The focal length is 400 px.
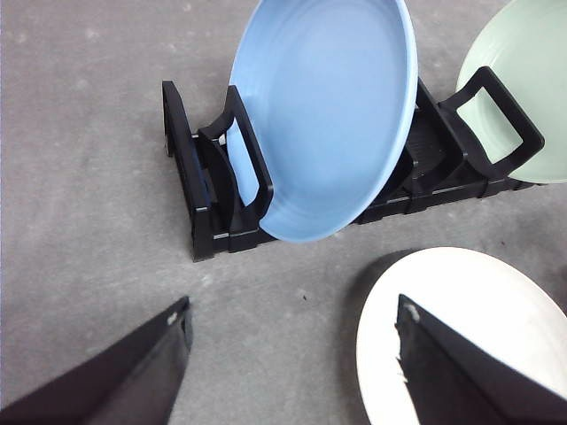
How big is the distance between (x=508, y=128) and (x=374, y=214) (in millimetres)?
174

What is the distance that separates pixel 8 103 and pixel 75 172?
0.10 m

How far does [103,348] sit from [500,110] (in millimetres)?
417

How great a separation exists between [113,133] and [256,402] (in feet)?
0.87

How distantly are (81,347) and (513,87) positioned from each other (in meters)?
0.47

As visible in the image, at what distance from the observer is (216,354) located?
0.969 feet

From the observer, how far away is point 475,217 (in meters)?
0.42

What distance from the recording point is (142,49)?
0.44m

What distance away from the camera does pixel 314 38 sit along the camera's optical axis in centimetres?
31.2

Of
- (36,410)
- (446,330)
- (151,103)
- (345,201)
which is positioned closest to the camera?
(36,410)

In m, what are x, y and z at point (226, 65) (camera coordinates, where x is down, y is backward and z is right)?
(-0.165, -0.453, -0.077)

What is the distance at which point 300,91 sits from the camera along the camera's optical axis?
1.074 ft

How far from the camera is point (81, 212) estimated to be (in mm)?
327

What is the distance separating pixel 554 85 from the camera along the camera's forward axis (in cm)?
41.0

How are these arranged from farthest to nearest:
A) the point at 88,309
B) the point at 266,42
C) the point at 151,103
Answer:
the point at 151,103 → the point at 266,42 → the point at 88,309

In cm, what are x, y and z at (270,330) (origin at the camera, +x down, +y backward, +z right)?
(9.2, -31.3, -1.9)

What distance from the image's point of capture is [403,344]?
116mm

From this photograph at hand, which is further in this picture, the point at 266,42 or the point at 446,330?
the point at 266,42

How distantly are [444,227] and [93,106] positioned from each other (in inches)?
14.17

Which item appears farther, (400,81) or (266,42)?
(266,42)

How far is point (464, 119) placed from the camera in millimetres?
449

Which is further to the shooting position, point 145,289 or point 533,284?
point 533,284

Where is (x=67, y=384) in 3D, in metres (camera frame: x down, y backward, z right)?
(0.033, -0.078, -0.044)
